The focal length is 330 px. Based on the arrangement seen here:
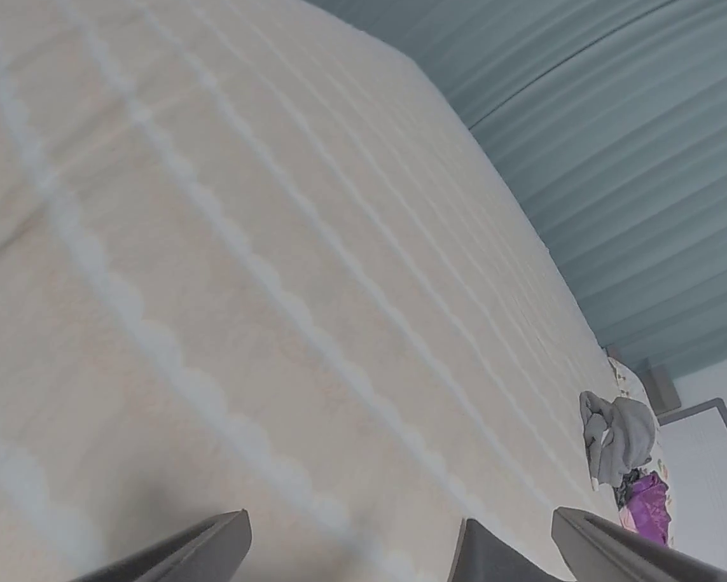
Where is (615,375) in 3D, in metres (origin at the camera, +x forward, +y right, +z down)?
(1.140, 1.079, 0.324)

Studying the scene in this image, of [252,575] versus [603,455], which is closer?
[252,575]

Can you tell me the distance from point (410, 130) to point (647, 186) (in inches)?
50.88

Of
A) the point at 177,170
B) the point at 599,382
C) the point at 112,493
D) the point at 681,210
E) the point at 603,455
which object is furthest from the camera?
the point at 681,210

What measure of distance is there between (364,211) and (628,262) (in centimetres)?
157.0

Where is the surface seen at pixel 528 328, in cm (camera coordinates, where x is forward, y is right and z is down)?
(49.7, 26.9, 5.5)

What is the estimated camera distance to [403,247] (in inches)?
12.96

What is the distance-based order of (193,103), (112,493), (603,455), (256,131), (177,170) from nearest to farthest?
1. (112,493)
2. (177,170)
3. (193,103)
4. (256,131)
5. (603,455)

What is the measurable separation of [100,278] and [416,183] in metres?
0.390

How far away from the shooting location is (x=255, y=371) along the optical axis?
6.32 inches

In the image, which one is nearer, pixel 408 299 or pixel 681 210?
pixel 408 299

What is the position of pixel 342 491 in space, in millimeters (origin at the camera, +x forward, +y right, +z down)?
(153, -13, 104)

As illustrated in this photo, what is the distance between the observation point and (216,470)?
0.401 feet

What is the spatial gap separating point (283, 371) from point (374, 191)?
0.765 feet

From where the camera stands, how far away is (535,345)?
1.606 feet

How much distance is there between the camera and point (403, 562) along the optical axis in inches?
5.82

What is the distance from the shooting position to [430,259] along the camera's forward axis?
0.355 meters

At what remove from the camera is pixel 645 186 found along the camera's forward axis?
1.136 meters

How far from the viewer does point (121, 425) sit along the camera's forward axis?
108 millimetres

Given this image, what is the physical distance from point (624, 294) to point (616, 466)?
1.305 meters

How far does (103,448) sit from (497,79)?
5.533 feet

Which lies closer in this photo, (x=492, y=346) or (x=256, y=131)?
(x=256, y=131)

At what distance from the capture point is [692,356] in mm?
1221
